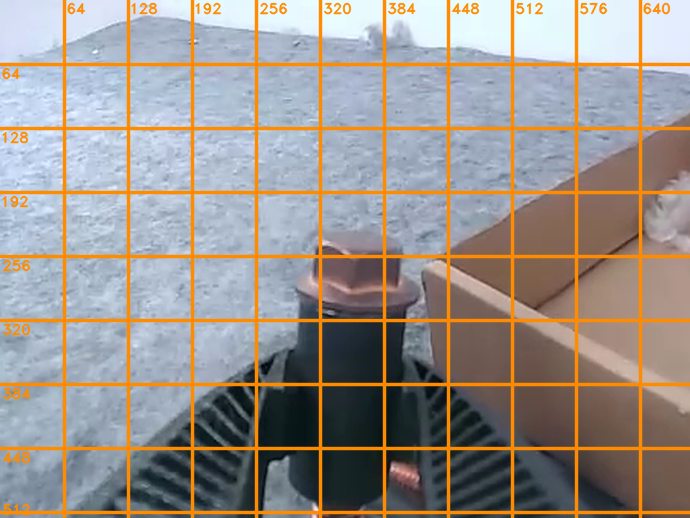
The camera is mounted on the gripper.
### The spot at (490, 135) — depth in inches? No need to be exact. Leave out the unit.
15

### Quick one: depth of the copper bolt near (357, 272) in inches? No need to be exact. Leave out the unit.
4

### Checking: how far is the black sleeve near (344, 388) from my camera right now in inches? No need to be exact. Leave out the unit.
4

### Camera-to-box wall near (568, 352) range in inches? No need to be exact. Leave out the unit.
6

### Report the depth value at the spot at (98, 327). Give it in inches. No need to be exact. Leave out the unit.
10

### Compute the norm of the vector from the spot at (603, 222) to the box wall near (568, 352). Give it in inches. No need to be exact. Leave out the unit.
4

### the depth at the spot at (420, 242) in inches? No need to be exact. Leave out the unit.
11

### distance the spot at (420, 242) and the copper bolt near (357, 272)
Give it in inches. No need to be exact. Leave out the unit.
7

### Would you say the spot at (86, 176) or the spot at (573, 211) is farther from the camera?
spot at (86, 176)

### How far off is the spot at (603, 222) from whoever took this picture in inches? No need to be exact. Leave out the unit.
9

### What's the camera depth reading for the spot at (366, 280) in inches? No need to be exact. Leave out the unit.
4

